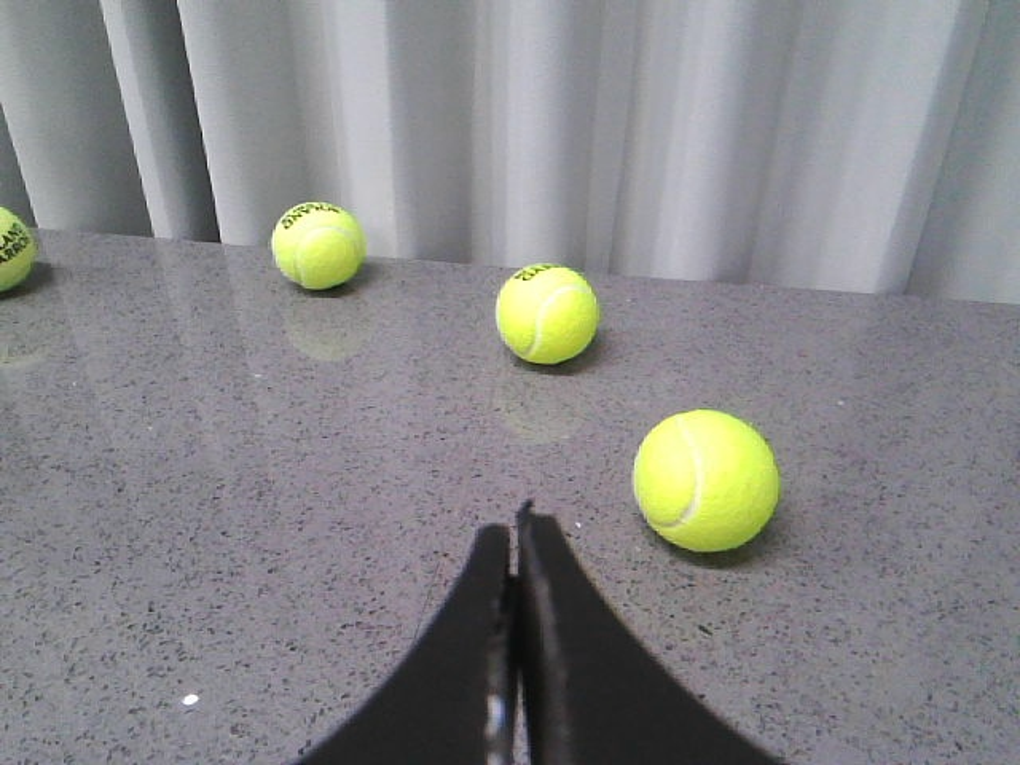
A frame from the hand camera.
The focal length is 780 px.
The distance between the lens and the tennis ball near column 706, row 474 is 35.2 centimetres.
A gripper closing on the tennis ball near column 706, row 474 needs an opening of about 6.6 centimetres.
